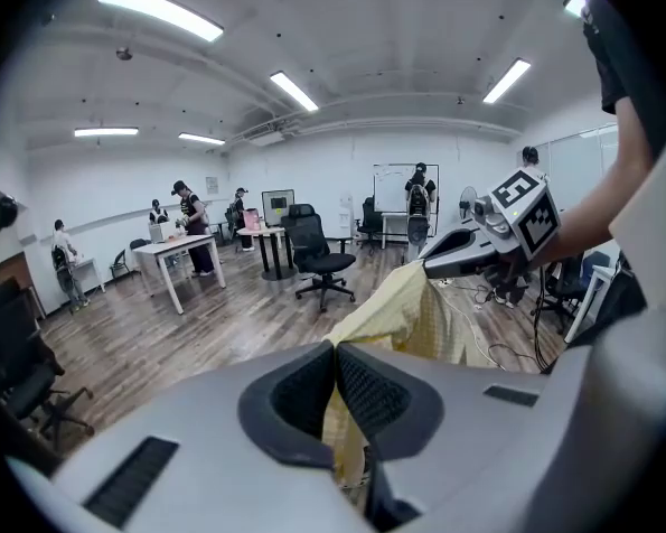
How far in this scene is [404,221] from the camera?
3.254m

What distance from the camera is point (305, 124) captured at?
331.2 cm

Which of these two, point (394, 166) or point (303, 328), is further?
point (394, 166)

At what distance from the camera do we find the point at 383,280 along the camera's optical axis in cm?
220.3

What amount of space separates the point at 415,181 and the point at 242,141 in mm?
4831

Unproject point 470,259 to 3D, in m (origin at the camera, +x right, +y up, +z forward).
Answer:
(0.164, 0.008, 0.169)

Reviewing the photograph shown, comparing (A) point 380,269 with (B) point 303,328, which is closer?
(B) point 303,328

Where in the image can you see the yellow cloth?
(427,323)

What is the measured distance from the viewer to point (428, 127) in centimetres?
280.5

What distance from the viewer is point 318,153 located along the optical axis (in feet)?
12.170

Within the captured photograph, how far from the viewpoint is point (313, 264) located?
1562mm

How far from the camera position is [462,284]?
1.910 metres

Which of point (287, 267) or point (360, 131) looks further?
point (360, 131)

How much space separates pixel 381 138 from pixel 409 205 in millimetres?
2217

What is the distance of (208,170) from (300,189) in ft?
10.004

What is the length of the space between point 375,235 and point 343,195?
1235 mm

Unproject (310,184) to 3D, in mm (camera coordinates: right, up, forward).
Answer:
(-571, 2104, 4009)

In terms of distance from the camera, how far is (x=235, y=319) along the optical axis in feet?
4.911
